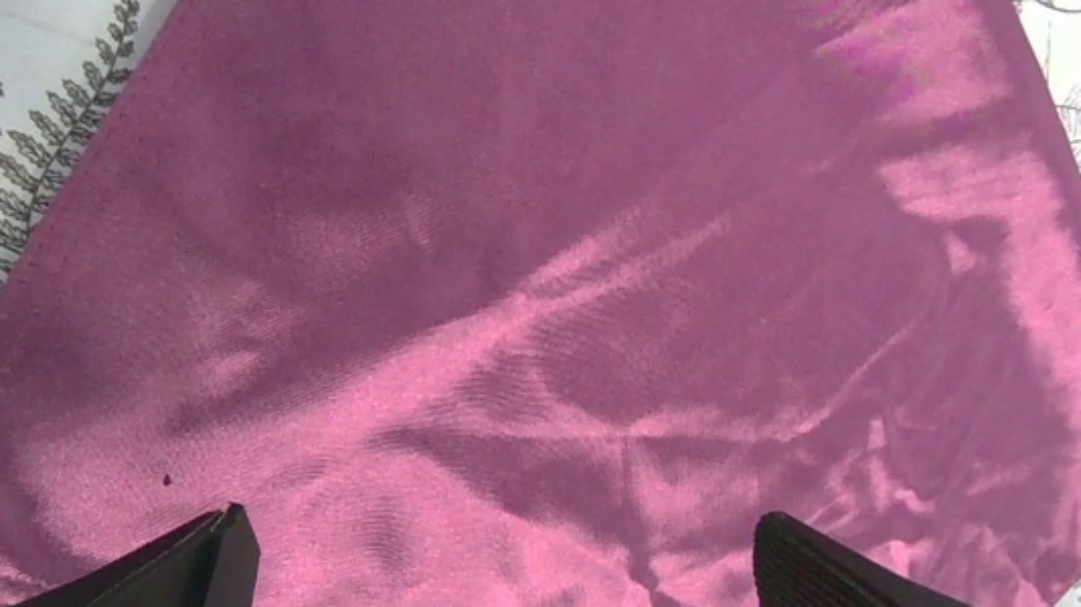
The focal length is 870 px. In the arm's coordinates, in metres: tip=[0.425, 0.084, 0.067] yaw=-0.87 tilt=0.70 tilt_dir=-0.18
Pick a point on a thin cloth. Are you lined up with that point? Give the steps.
Thin cloth: at (561, 255)
Going straight down, the gripper lands at: (373, 412)
Offset right in the picture ~ 0.048 m
Offset up in the picture ~ 0.027 m
Picture right, in the arm's axes = (cos(yaw), sin(yaw)) = (cos(-0.87), sin(-0.87)) = (0.645, -0.764)
Picture up, in the arm's axes = (-sin(yaw), cos(yaw)) = (0.764, 0.645)
Move = offset right * picture right + offset up * picture up = 0.048 * (0.645, -0.764) + 0.027 * (0.764, 0.645) = (0.052, -0.019) m
Target = tip + move = (0.425, 0.084) + (0.052, -0.019) = (0.477, 0.065) m
Distance to move = sqrt(0.052**2 + (-0.019)**2) = 0.055 m
Lined up (within 0.02 m)? 0.055 >= 0.02, so no
